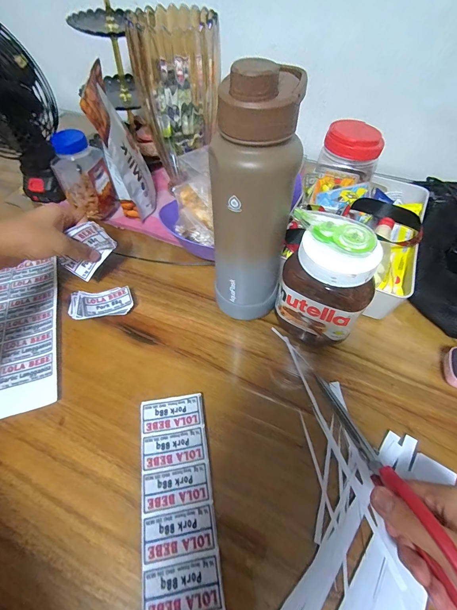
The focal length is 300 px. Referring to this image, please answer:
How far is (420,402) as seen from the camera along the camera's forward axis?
0.383m

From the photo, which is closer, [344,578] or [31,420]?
[344,578]

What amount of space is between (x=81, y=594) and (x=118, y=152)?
0.533 metres

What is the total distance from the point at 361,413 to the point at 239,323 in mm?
201

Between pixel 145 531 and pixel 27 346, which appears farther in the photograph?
pixel 27 346

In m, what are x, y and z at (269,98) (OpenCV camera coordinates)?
(0.032, -0.160, 0.231)

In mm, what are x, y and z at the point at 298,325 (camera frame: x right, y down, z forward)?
(94, 27, 402)

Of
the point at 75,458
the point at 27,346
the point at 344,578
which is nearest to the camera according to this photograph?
the point at 344,578

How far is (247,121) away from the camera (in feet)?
0.790

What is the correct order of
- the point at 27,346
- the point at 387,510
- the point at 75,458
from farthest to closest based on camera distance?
the point at 27,346 > the point at 75,458 > the point at 387,510

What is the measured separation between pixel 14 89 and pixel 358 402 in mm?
707

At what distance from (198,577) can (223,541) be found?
35 mm

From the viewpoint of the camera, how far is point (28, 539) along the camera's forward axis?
0.297 metres

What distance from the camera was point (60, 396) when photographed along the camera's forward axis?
0.381 meters

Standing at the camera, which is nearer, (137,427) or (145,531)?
(145,531)

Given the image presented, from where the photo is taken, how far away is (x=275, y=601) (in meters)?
0.272

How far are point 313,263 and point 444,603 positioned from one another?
300 millimetres

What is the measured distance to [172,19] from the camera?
0.457 meters

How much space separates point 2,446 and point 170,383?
0.201 metres

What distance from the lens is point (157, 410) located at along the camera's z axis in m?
0.367

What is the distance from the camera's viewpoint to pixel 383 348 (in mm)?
440

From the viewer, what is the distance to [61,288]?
1.574ft

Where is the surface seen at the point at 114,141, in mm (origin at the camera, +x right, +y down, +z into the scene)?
(-172, -245, 447)
